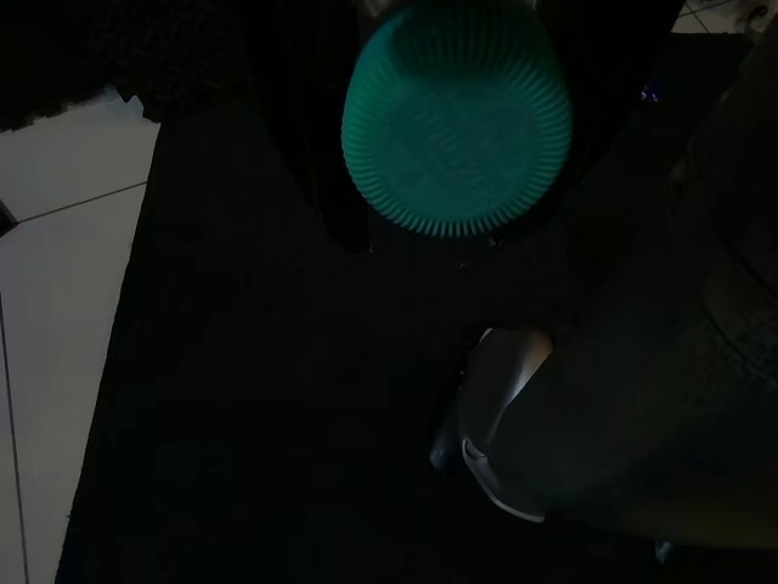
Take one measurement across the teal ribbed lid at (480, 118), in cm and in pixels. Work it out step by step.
Physical size ≈ 3.1 cm
Edges: (344, 118), (570, 118)
Apparent size = 570 - 344 = 226 px
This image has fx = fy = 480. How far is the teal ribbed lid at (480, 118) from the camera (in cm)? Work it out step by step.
Distance from the camera = focal length × physical size / apparent size = 480 × 3.1 / 226 = 6.6 cm
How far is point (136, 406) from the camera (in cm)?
58.8
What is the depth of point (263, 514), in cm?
53.9
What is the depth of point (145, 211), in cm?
69.1
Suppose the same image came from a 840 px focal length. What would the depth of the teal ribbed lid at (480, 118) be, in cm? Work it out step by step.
Distance from the camera = focal length × physical size / apparent size = 840 × 3.1 / 226 = 11.5 cm
